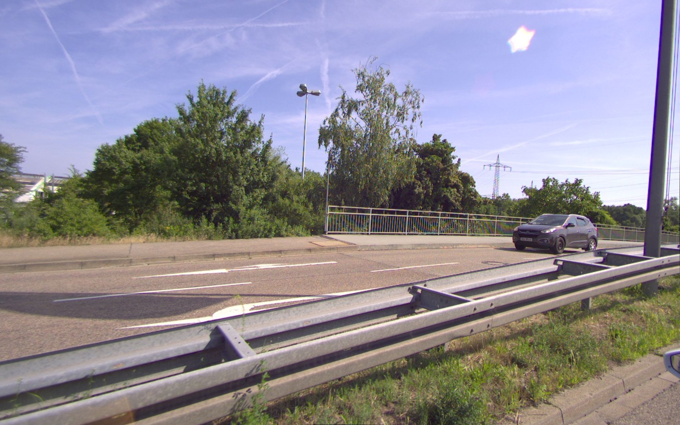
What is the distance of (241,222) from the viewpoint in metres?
13.3

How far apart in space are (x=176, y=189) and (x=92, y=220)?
164 inches

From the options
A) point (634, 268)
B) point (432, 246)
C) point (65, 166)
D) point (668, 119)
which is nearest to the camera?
point (634, 268)

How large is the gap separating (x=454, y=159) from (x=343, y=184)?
28.8 ft

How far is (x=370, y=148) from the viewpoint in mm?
17231

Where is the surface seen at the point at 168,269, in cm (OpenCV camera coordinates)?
(-397, 119, 795)

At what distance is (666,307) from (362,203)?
519 inches

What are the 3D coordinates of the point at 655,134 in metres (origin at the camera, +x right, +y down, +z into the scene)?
(5.00, -1.25, 5.58)

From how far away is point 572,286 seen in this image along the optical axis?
12.9 feet

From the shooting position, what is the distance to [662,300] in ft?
16.8

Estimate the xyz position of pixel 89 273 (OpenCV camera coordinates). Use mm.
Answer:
(-5304, 1188, 7307)

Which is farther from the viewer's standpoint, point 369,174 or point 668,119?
point 369,174

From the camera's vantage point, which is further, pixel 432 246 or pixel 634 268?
pixel 432 246

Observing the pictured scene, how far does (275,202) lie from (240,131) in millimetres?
6600

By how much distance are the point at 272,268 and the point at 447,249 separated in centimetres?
703

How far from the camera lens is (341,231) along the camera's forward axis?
1546 cm

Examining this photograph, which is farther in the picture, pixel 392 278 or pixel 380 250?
pixel 380 250

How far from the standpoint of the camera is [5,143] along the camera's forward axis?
20542mm

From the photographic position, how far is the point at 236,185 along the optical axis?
46.6 ft

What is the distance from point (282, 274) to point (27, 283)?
14.9 ft

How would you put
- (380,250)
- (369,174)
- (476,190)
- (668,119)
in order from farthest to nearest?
1. (476,190)
2. (369,174)
3. (380,250)
4. (668,119)

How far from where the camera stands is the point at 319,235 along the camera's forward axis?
13777 mm

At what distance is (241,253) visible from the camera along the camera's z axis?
10.3 metres
